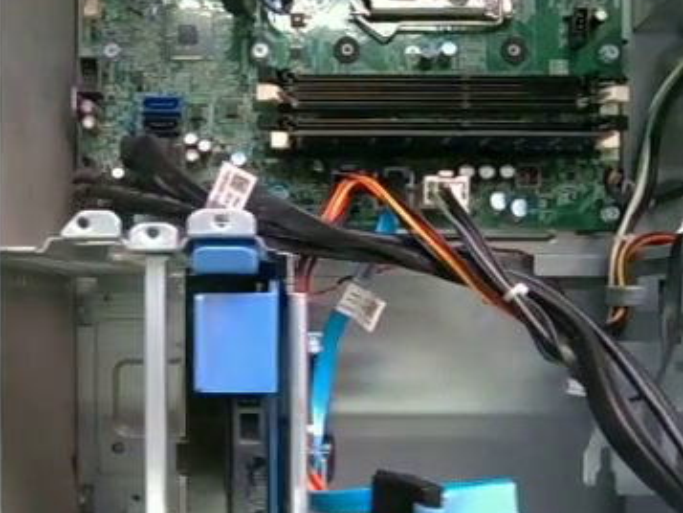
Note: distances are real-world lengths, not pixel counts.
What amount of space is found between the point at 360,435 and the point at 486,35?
191mm

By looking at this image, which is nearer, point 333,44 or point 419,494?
point 419,494

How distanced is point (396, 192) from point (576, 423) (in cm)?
14.3

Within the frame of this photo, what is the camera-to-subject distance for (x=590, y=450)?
298 mm

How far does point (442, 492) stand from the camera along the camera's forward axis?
0.468 feet

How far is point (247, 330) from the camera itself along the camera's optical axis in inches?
7.75

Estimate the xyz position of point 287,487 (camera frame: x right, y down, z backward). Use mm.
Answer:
(-15, 64, -206)

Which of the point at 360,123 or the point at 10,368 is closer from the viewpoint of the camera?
the point at 10,368

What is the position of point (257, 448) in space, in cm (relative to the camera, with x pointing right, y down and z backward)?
(-2.3, 5.2, -20.0)

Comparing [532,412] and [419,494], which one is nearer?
[419,494]

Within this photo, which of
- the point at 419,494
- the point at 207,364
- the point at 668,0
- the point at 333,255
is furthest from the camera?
the point at 668,0

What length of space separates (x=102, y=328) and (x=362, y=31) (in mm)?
180

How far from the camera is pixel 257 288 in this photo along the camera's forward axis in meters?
0.21

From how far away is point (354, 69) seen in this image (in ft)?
1.14

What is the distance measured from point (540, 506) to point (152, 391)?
9.06 inches

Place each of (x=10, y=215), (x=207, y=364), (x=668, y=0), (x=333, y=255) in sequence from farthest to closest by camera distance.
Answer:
(x=668, y=0), (x=333, y=255), (x=10, y=215), (x=207, y=364)

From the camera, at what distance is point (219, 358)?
19.5 centimetres

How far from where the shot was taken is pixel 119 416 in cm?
34.2

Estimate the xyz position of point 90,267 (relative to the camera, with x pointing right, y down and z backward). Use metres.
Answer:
(-0.090, 0.004, -0.268)

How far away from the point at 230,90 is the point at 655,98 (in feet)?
0.62

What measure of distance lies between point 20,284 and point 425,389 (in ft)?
0.61

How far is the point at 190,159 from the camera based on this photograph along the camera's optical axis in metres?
0.33

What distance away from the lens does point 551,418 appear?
0.36 m
